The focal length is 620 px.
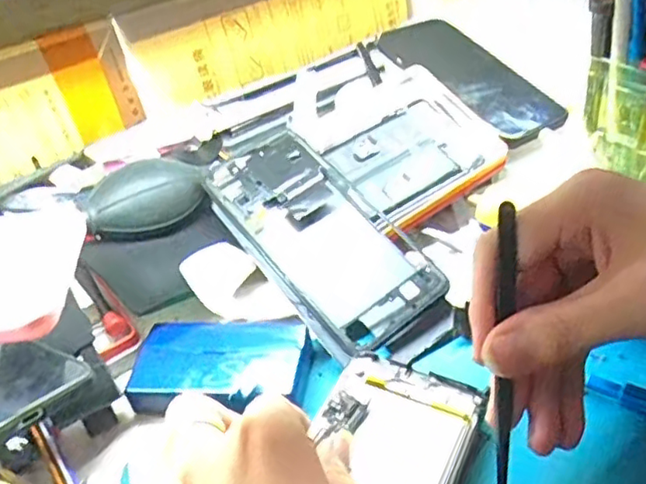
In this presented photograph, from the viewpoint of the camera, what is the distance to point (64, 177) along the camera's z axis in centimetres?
39.1

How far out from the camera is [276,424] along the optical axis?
205mm

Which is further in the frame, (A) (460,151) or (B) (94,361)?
(A) (460,151)

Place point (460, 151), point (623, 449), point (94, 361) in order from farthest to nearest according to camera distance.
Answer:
point (460, 151)
point (94, 361)
point (623, 449)

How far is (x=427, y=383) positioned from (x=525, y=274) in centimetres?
7.8

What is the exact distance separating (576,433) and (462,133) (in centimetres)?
22.9

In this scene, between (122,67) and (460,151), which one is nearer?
(122,67)

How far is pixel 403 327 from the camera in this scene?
33.8cm

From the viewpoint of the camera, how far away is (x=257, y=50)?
0.940 feet

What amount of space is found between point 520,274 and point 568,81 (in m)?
0.24

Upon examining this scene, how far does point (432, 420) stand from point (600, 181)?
0.13m

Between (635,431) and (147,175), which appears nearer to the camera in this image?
(635,431)

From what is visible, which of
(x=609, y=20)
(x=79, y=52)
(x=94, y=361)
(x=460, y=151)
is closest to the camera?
(x=79, y=52)

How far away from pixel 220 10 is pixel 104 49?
5.4 centimetres

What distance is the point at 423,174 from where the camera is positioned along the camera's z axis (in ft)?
1.33

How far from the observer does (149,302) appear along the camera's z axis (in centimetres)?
34.4

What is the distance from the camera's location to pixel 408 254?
0.36m

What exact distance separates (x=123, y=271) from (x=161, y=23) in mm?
151

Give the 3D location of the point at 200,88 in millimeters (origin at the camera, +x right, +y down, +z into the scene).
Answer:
(-55, -69, 277)

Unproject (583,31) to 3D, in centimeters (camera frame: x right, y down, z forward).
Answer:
(16.5, -13.4, 39.2)

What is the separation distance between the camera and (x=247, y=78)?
0.29 metres

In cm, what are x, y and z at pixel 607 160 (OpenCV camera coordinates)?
(18.2, -5.2, 39.5)

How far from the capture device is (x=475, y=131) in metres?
0.42
